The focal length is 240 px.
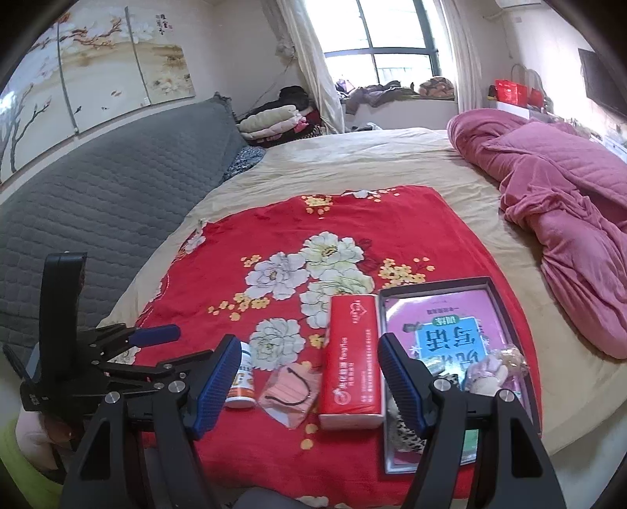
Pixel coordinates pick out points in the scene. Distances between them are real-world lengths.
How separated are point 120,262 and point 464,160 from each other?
1.517 meters

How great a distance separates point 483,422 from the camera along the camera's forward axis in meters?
0.059

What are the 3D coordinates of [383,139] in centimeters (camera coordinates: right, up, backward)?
(45.2, 83.9, -128.8)

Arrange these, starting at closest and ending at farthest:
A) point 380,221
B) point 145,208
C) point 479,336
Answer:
point 479,336
point 380,221
point 145,208

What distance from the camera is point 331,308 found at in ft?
1.110

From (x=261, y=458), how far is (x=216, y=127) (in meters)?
1.816

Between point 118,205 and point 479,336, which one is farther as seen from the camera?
point 118,205

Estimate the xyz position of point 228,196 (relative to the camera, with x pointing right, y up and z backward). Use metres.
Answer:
(-0.386, 0.361, -1.042)

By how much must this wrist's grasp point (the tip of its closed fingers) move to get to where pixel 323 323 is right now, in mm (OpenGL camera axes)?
(20, -52, -290)

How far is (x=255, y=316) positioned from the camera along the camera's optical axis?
0.471m

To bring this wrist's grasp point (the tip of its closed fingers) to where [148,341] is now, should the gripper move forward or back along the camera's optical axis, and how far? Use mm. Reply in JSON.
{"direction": "forward", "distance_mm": 69}

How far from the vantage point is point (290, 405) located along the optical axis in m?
0.303

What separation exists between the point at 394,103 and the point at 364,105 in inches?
14.05

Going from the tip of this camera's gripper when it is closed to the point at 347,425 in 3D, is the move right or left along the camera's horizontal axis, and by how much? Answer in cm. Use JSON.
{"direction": "right", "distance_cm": 4.5}

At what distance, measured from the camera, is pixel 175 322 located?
1.666 feet

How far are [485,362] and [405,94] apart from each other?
3.047m

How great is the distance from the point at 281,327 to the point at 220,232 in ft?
1.582

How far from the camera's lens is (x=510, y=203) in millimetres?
474

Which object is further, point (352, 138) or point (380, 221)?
point (352, 138)

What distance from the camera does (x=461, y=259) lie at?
45.0cm

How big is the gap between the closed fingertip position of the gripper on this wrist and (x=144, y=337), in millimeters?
184

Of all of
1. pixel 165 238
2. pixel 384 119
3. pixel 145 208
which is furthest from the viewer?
pixel 384 119

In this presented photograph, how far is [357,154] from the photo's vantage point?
3.722ft

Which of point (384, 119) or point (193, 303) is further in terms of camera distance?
point (384, 119)

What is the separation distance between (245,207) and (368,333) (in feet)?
2.491

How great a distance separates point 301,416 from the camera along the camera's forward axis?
29.2 cm

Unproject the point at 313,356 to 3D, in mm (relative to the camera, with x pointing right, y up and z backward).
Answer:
(4, -135, -377)
